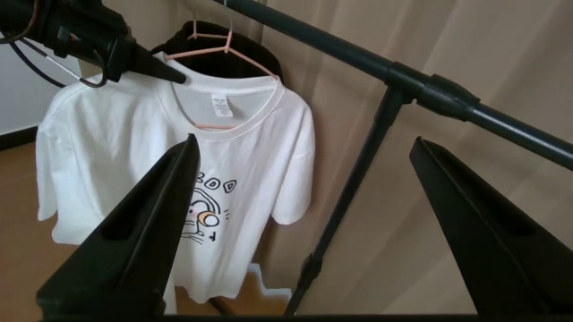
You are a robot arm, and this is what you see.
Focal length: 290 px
depth from camera for the point at (401, 198)
Reply in plain English.
Answer:
Close to 70.6 cm.
What's the camera's distance to the point at (23, 287)? Reply in plain English.
Answer:
Maybe 101.7 cm.
If I'm looking through this camera, how far away is the point at (463, 38)? Reply in plain English.
Answer:
Close to 49.4 cm.
camera to the point at (478, 46) distance pls
Reply in plain English.
Answer:
About 48.5 cm from the camera.
Quick one: depth of the point at (11, 301)? Reply in plain English.
Answer:
97.7 cm.
distance camera the point at (294, 158)
Reply in plain English.
Answer:
The depth is 63.4 cm.
How far into the scene is the point at (360, 207), counting from the camera? Reply in plain English.
Answer:
Maybe 79.9 cm.
